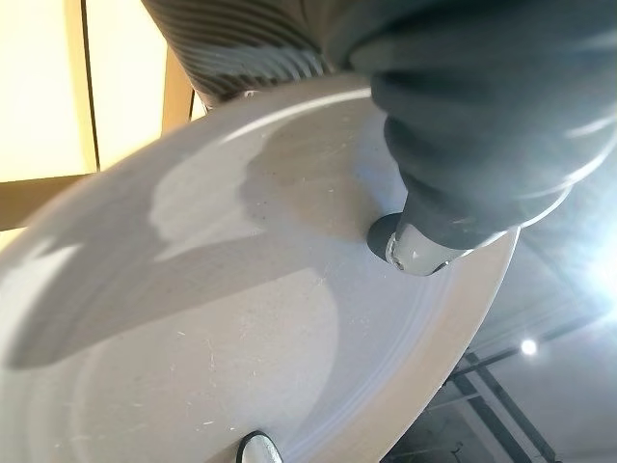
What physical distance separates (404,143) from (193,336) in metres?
0.09

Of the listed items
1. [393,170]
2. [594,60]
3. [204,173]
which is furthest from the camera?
[393,170]

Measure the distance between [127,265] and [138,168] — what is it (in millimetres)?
27

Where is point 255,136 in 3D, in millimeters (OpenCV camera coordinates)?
(-13, -25, 67)

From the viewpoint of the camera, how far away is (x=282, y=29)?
64mm

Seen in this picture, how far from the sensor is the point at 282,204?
0.09m

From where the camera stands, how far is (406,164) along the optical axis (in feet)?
0.23

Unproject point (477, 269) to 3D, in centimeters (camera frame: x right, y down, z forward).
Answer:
(8.9, 1.1, 16.6)

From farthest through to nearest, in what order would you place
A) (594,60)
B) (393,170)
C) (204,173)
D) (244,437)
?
(244,437)
(393,170)
(204,173)
(594,60)

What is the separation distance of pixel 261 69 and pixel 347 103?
23 millimetres

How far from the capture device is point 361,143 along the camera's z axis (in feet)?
0.28

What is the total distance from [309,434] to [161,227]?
147 mm

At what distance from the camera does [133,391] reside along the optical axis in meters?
0.10

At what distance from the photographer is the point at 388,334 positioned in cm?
16.6

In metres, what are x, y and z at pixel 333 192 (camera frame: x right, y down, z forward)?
(0.006, -0.018, 0.098)

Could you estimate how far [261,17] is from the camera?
63 mm

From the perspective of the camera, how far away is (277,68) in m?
0.07

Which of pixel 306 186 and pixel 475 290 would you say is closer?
pixel 306 186

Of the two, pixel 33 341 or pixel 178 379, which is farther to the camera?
pixel 178 379

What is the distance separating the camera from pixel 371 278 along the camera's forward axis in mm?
141

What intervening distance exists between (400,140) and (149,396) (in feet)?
0.36

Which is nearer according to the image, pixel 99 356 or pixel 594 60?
pixel 594 60

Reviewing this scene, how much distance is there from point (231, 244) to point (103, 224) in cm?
3.4
